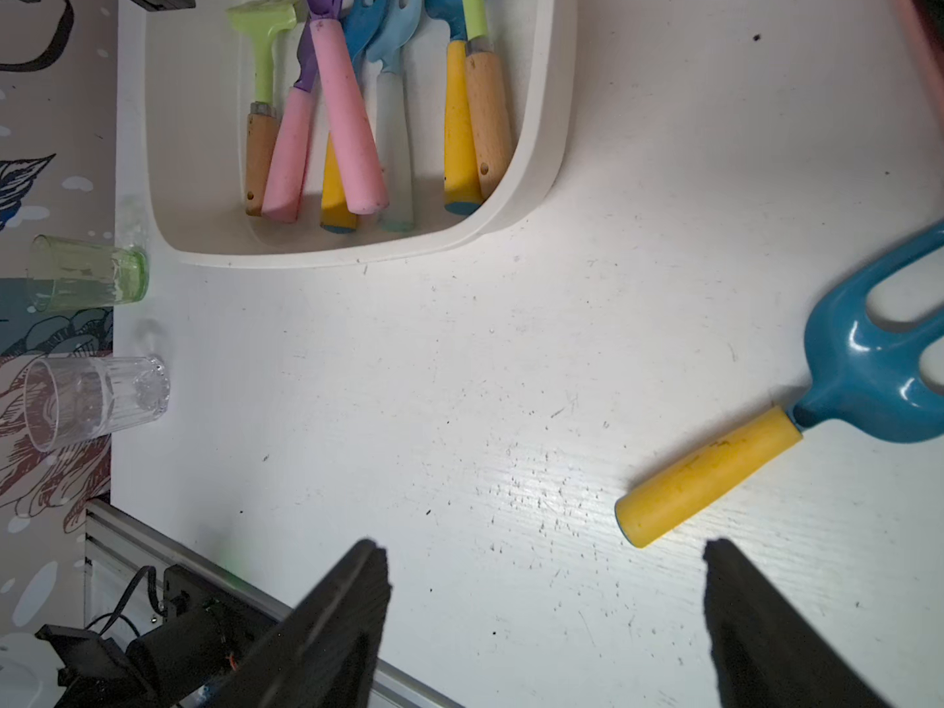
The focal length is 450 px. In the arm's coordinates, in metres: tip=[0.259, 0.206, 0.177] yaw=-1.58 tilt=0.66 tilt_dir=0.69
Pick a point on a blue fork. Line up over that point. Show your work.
Blue fork: pixel (890, 382)
Going straight down, the gripper lands at: (677, 413)
Offset right in the picture ≈ 0.093 m
Offset up in the picture ≈ 0.023 m
Picture right, in the arm's axes = (cos(yaw), sin(yaw)) = (cos(-1.58), sin(-1.58)) = (-0.009, -1.000)
Picture up, in the arm's axes = (-sin(yaw), cos(yaw)) = (1.000, -0.009)
Move = offset right · picture right + offset up · picture up = 0.093 · (-0.009, -1.000) + 0.023 · (1.000, -0.009) = (0.022, -0.093) m
Target = tip + move = (0.259, 0.206) + (0.022, -0.093) = (0.281, 0.113) m
Length of the move = √(0.022² + (-0.093)²) = 0.096 m
Lined up before the move (within 0.02 m)? 0.096 ≥ 0.02, so no
